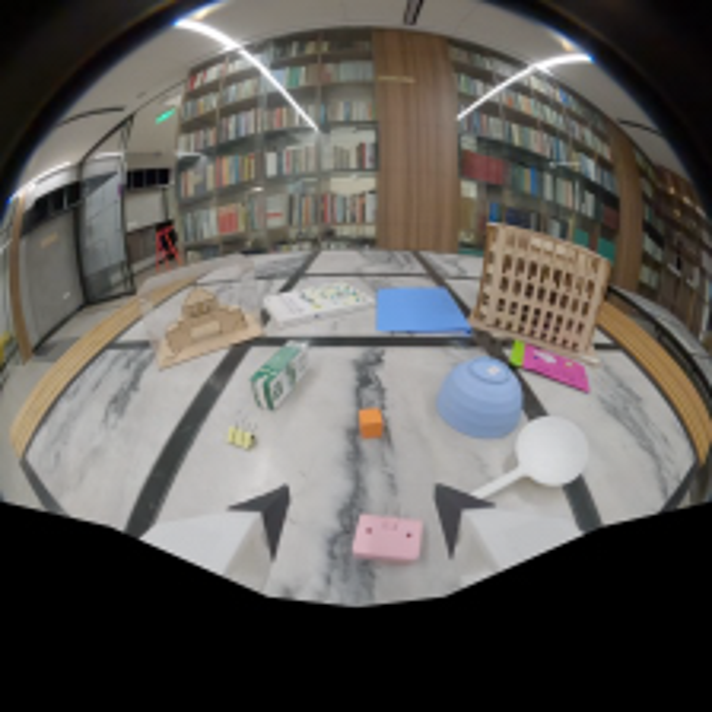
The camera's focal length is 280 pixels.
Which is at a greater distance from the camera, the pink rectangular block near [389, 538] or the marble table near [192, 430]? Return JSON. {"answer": "marble table"}
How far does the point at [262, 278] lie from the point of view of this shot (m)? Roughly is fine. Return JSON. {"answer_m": 1.13}
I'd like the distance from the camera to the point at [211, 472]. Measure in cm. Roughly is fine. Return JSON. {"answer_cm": 31}
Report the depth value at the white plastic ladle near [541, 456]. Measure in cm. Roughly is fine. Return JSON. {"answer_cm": 29}
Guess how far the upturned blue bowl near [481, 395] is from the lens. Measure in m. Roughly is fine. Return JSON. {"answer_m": 0.35}
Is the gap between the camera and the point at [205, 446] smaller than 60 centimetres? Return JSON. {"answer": true}
